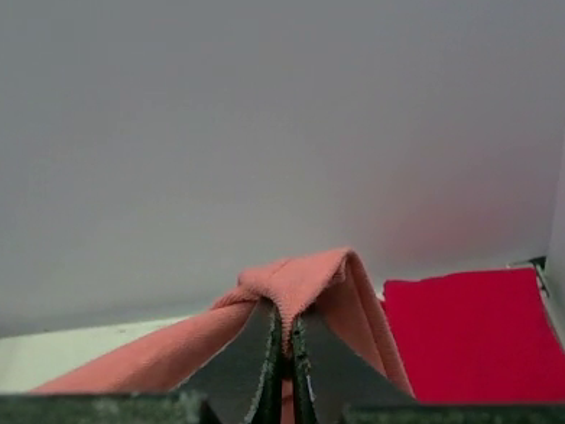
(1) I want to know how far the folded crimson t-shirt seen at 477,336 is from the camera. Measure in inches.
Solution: about 31.2 inches
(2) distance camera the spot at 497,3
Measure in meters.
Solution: about 0.665 meters
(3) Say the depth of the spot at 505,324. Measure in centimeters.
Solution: about 79.3 centimeters
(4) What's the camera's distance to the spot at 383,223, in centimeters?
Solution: about 88.0 centimeters
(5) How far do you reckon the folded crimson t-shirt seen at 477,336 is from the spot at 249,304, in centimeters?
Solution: about 72.5 centimeters
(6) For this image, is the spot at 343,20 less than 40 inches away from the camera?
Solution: yes
